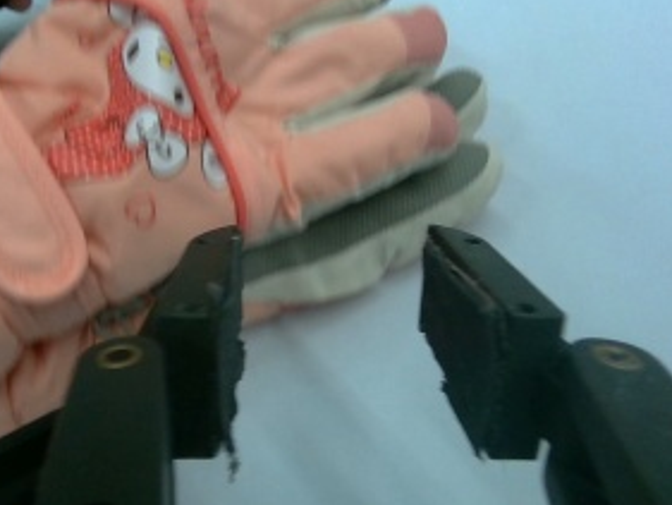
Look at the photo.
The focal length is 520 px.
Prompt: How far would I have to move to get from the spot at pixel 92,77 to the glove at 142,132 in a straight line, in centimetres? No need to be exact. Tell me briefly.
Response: The Euclidean distance from the spot at pixel 92,77 to the glove at 142,132 measures 2 centimeters.

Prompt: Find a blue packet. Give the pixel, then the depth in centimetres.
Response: I don't see any blue packet in this image.

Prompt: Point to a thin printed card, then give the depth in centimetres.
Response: I can't answer that: there isn't a thin printed card in the photo.

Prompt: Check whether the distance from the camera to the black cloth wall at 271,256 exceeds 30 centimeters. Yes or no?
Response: I can't see the black cloth wall here.

